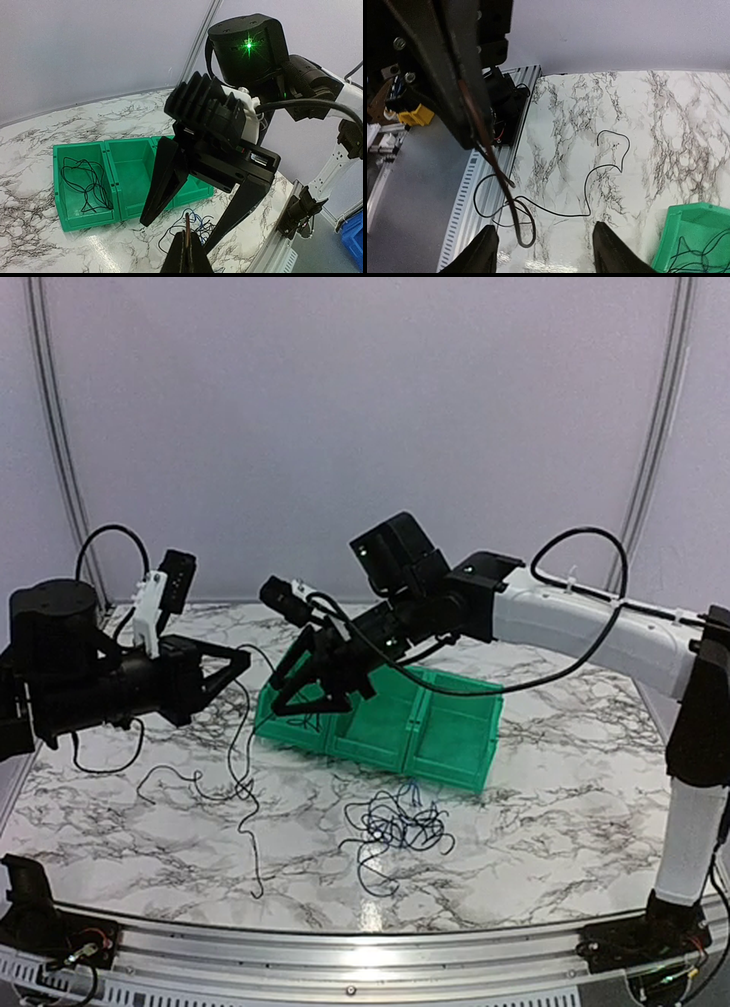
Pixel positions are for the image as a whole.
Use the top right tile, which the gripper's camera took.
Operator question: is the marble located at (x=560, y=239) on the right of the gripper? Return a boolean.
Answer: True
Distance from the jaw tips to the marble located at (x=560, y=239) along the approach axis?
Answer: 0.135m
